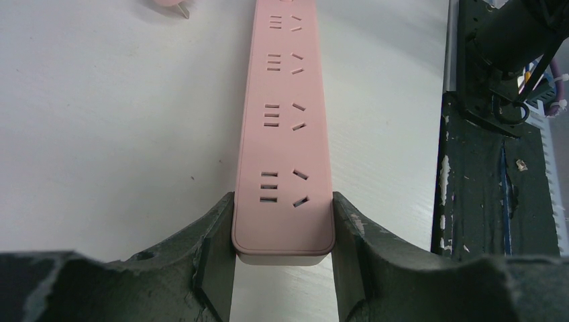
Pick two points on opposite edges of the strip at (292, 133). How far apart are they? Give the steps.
Real span ~ 4.3 cm
Edge pixels: (241, 133), (327, 133)
Span in the image = 327 - 241 = 86 px
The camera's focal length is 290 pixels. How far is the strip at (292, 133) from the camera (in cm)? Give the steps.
Distance from the camera = focal length * real span / span in the image = 290 * 4.3 / 86 = 14.5 cm
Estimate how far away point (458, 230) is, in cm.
22.0
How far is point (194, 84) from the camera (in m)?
0.205
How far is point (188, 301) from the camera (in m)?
0.068
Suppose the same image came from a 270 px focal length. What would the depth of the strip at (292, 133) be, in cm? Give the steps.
Distance from the camera = focal length * real span / span in the image = 270 * 4.3 / 86 = 13.5 cm
